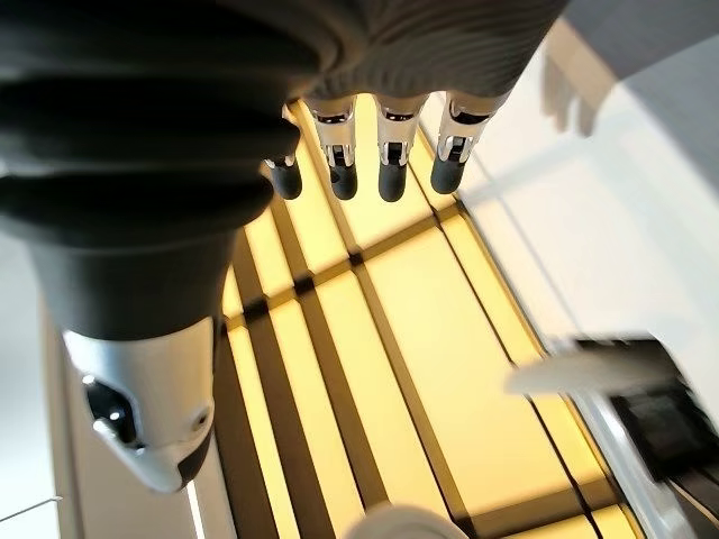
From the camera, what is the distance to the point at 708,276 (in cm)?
12.3

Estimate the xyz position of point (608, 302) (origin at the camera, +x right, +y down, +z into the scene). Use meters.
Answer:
(0.155, 0.009, 0.208)

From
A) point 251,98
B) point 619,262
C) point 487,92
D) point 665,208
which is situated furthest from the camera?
point 619,262

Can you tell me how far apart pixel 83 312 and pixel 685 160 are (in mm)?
164

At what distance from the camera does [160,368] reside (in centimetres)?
6.2

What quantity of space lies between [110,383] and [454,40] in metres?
0.088

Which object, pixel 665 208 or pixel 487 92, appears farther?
pixel 665 208

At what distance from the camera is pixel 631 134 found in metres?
0.132

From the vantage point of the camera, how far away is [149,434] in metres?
0.070

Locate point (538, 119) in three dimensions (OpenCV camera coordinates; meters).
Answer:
(0.112, -0.096, 0.204)

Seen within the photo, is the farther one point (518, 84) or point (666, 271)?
point (518, 84)

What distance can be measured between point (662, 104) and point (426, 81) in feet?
0.322

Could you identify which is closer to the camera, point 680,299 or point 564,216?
point 680,299

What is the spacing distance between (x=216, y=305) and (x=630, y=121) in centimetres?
16.0

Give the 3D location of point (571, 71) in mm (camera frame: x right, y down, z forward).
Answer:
(102, -96, 159)

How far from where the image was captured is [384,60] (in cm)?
7.0

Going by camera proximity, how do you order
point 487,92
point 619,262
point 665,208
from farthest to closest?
point 619,262 → point 665,208 → point 487,92

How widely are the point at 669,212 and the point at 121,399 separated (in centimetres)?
17.5

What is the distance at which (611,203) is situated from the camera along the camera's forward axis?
160 mm

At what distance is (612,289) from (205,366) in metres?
0.216

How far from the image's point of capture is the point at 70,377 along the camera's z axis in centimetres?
64.7

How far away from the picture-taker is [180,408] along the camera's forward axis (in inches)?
2.75

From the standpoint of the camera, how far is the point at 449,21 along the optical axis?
63mm
